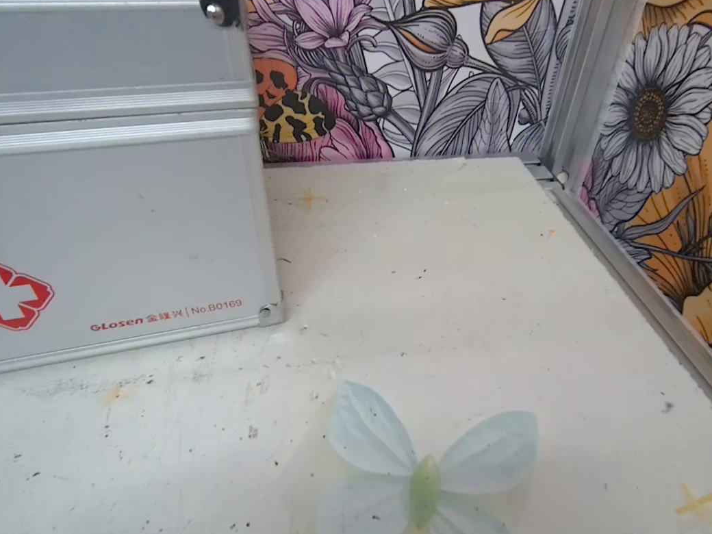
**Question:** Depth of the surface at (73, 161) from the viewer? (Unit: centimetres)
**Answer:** 19.5 centimetres

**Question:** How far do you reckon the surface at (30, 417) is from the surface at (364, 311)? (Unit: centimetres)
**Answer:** 17.5 centimetres

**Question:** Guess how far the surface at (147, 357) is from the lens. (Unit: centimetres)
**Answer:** 25.7 centimetres

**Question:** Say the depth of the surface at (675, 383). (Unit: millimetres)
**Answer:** 240 millimetres

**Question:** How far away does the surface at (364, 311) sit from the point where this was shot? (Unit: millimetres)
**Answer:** 283 millimetres

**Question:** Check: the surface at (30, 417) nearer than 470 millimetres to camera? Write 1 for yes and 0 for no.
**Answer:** 1

